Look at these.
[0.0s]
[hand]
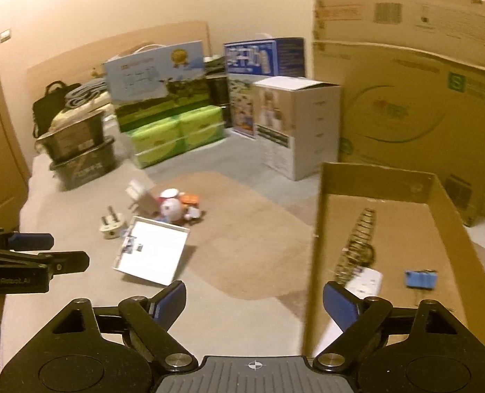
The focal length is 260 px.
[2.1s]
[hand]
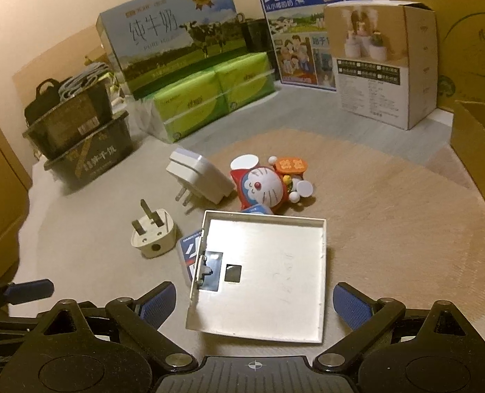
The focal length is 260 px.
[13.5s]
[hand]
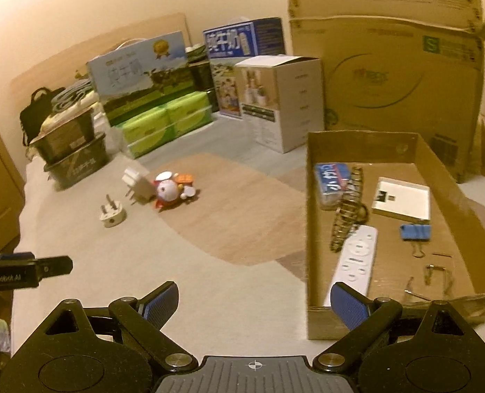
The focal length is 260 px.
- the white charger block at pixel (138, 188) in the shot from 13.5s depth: 0.438 meters
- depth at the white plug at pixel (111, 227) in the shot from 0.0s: 0.408 meters
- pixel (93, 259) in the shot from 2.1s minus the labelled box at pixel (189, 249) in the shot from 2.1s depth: 0.073 meters
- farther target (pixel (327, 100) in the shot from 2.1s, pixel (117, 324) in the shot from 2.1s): Pixel (327, 100) in the shot from 2.1s
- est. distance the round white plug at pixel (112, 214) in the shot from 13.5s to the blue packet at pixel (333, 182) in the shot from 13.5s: 0.367 meters
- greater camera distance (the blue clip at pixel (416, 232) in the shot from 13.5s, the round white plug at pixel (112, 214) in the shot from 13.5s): The round white plug
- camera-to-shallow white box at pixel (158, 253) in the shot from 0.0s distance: 0.337 meters
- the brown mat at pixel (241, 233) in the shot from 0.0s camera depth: 0.391 meters
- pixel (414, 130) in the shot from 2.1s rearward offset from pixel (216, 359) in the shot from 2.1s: 0.247 meters
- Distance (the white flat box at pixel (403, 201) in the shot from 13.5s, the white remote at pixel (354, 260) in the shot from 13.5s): 0.153 meters
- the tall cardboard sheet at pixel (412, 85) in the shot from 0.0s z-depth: 0.339 meters
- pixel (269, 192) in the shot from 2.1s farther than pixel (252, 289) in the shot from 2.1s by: 0.065 meters
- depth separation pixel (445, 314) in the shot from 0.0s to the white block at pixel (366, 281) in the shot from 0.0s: 0.211 meters
